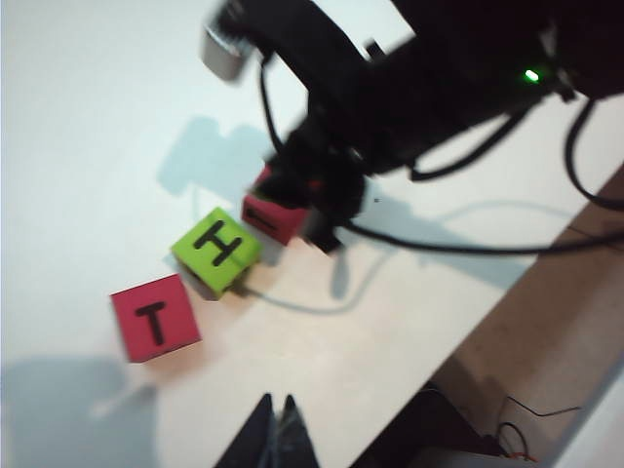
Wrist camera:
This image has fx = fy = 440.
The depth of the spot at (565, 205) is forty-nine centimetres.
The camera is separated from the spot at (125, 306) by thirty-two centimetres.
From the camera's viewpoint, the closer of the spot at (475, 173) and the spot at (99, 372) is the spot at (99, 372).
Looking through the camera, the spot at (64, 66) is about forty-two centimetres away.
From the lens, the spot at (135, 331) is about thirty-two centimetres away.
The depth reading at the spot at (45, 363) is thirty-five centimetres.
